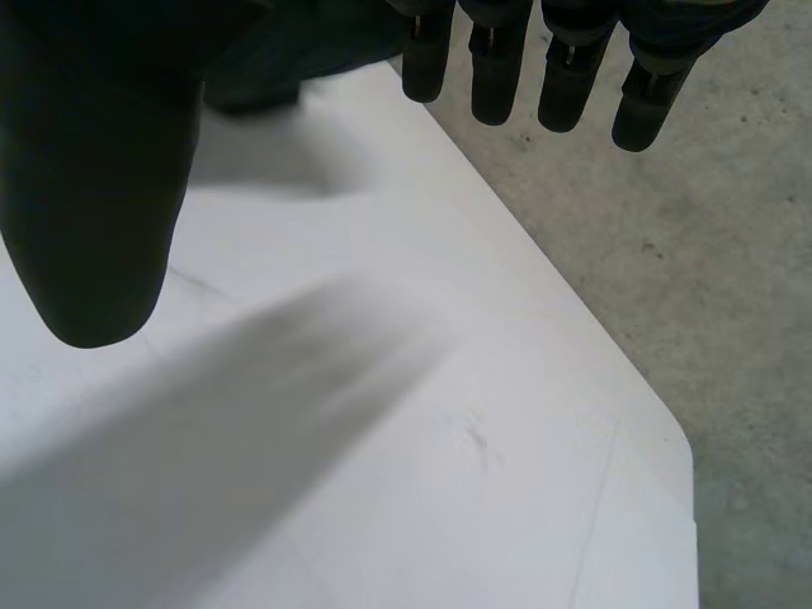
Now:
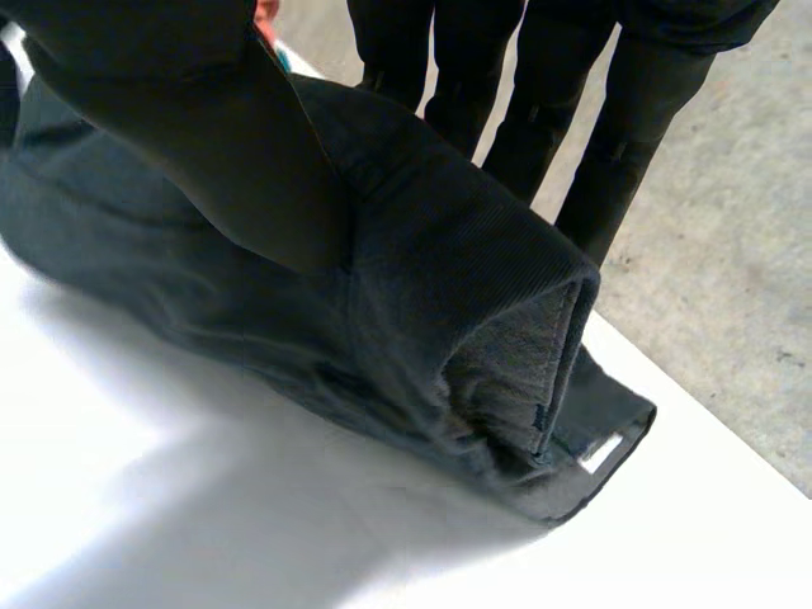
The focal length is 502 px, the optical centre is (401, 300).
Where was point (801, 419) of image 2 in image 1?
[650, 306]
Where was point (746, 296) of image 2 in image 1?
[627, 185]
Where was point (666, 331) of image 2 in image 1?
[552, 213]
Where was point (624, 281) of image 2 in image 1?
[522, 161]
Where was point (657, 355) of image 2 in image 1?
[541, 236]
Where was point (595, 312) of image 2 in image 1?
[490, 188]
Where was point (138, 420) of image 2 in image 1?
out of view
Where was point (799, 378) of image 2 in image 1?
[656, 268]
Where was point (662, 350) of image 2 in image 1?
[546, 232]
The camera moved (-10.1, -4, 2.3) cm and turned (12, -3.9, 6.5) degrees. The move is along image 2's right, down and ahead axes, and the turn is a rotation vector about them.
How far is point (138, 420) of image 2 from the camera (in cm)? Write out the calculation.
Same point in image 1: out of view, so can't triangulate
Depth ~ 27.9 cm
